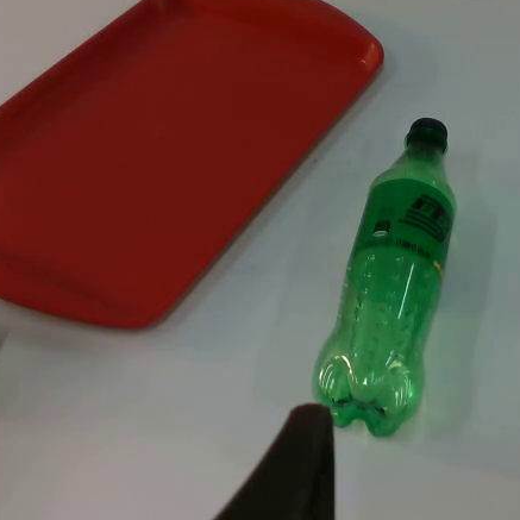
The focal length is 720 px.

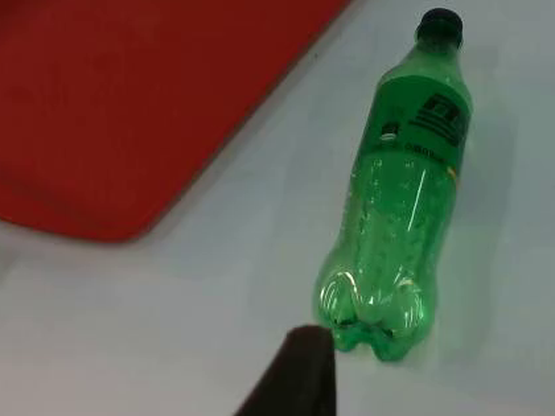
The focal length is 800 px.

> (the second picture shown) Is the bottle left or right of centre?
right
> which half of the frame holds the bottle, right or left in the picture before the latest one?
right
